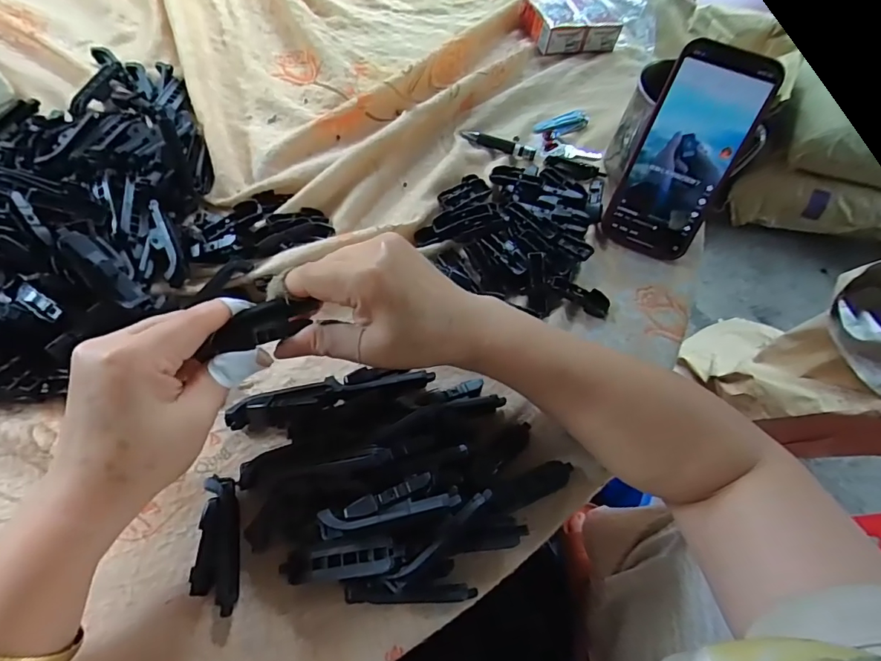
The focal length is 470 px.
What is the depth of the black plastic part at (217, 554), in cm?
27.3
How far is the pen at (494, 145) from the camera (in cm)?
46.8
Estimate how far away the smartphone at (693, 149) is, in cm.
38.3
